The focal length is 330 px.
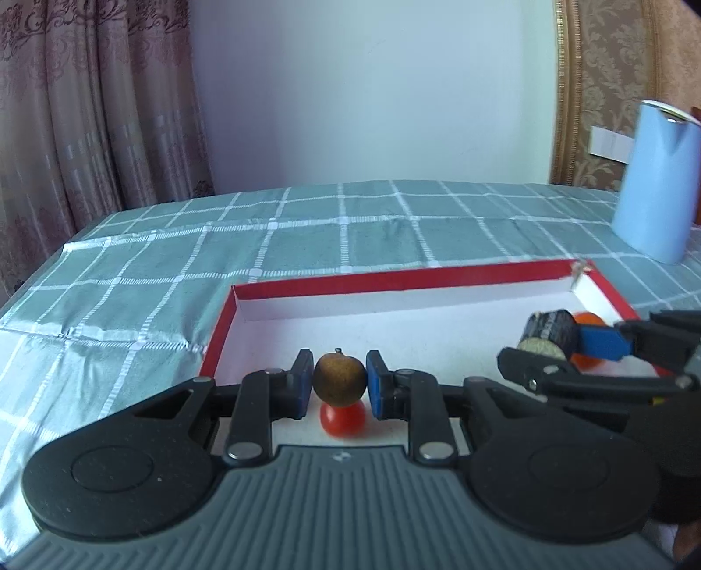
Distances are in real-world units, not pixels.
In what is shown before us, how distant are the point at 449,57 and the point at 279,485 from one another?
109.4 cm

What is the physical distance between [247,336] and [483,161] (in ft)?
3.26

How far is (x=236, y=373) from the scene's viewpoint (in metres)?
0.21

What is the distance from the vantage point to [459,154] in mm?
969

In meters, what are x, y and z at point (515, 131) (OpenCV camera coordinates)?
(0.560, -0.474, 0.873)

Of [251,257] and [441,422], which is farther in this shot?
[251,257]

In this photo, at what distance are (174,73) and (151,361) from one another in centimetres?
115.8

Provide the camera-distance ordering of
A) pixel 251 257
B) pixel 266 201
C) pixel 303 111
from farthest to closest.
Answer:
pixel 303 111, pixel 266 201, pixel 251 257

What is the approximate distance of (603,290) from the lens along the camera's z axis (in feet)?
0.74

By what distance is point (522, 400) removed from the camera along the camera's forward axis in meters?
0.08

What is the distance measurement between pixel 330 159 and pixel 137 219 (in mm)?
735

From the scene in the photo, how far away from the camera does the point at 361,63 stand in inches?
34.51

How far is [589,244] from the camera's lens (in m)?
0.35

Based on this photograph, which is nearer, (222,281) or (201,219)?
(222,281)

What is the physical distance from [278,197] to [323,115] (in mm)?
631

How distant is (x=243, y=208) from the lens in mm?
487

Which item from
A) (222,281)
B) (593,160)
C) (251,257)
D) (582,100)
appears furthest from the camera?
(593,160)

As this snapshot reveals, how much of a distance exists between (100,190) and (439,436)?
944mm

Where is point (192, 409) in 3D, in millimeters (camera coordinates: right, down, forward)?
(-39, 35, 75)

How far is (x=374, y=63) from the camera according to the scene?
0.87 metres

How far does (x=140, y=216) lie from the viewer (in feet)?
1.68

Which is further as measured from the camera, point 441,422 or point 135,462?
point 441,422

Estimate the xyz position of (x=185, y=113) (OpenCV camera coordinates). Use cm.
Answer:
(-59.2, -62.6, 102.7)
